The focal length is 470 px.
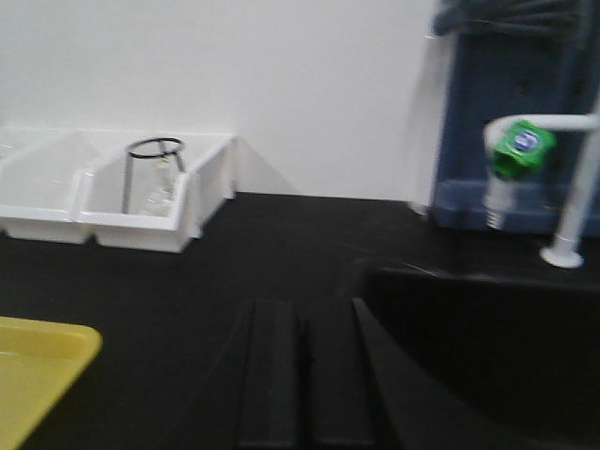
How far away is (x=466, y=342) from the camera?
0.636 meters

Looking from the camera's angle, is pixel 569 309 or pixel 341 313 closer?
pixel 341 313

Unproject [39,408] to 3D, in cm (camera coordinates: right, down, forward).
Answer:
(-22.2, 15.6, 41.1)

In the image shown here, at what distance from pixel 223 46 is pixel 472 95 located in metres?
0.384

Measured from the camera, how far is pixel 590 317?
0.581 m

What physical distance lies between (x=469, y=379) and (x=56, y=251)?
61.8cm

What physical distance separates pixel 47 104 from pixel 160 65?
0.810 feet

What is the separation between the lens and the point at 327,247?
678 millimetres

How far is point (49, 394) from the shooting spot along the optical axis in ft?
1.395

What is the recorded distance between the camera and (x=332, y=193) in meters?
0.821

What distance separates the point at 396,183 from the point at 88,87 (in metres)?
0.560

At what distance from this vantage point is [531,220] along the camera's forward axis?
65.0cm

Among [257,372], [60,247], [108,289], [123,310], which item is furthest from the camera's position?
[60,247]

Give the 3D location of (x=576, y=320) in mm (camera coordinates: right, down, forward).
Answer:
(339, 117, 588)

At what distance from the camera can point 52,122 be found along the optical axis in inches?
34.42

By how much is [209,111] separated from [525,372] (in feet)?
2.024

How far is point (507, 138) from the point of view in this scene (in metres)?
0.381

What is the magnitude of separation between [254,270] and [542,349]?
38.5cm

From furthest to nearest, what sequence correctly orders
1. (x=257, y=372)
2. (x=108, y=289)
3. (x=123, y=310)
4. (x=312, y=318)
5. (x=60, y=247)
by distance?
1. (x=60, y=247)
2. (x=108, y=289)
3. (x=123, y=310)
4. (x=312, y=318)
5. (x=257, y=372)

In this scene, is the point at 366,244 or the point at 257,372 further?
the point at 366,244

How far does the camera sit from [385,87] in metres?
0.713

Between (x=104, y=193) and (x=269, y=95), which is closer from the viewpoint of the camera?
(x=104, y=193)

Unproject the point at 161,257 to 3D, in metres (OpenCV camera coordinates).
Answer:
(-0.197, 0.046, 0.674)
